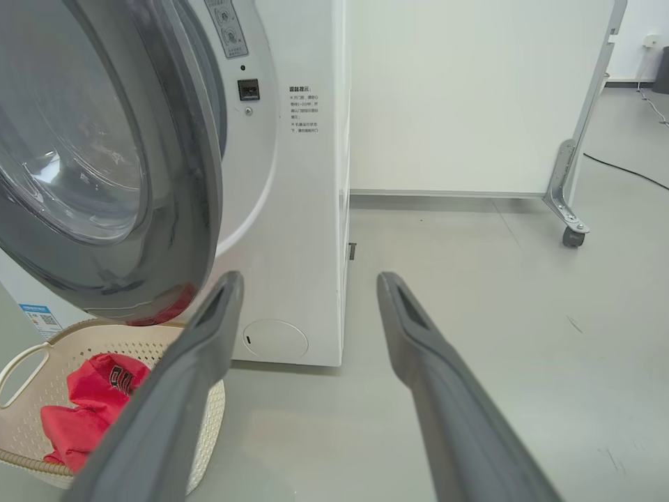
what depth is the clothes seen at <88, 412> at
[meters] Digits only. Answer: 0.359
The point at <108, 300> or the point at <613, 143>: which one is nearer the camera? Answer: point at <108, 300>
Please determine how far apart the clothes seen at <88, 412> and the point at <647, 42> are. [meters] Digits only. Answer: 3.561
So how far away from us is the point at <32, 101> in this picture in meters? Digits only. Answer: 0.369
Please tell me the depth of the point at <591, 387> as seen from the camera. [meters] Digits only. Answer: 0.578
